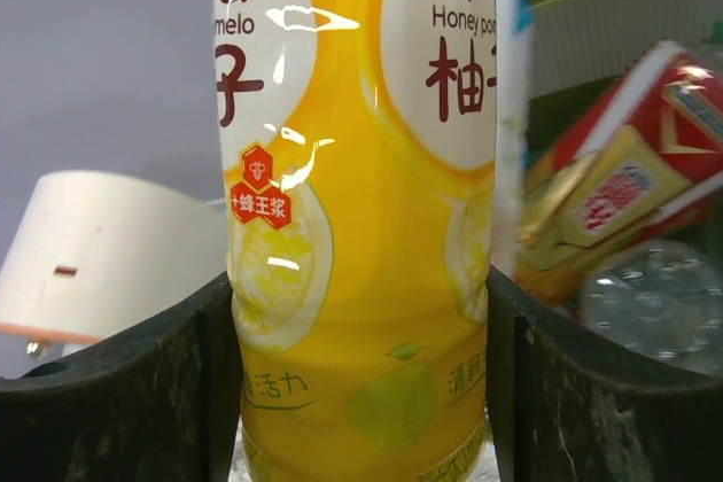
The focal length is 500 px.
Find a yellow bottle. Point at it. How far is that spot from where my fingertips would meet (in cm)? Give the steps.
Where the fingertips would meet: pixel (364, 271), depth ≈ 14.9 cm
Yellow bottle: pixel (354, 10), depth ≈ 8.7 cm
Forward = object depth − fingertip depth = 8.7 − 14.9 = -6.2 cm
Right of the fingertips ≈ 0.1 cm
Down from the fingertips ≈ -5.3 cm
Total distance = √(forward² + right² + down²) = √((-6.2)² + 0.1² + (-5.3)²) = 8.2 cm
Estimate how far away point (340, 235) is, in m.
0.095
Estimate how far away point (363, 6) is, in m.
0.087
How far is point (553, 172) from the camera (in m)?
0.244
